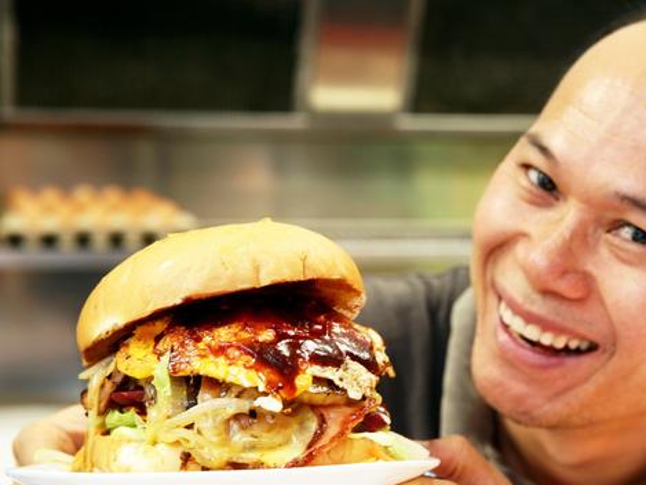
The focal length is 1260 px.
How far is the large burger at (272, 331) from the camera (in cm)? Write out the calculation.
Endpoints: (74, 457), (427, 454)
True span ≈ 15.5 cm
Span in the image = √((427 − 74)² + (457 − 454)²) = 353 px
Distance from the camera = focal length × true span ÷ span in the image = 1260 × 15.5 ÷ 353 = 55.3 cm
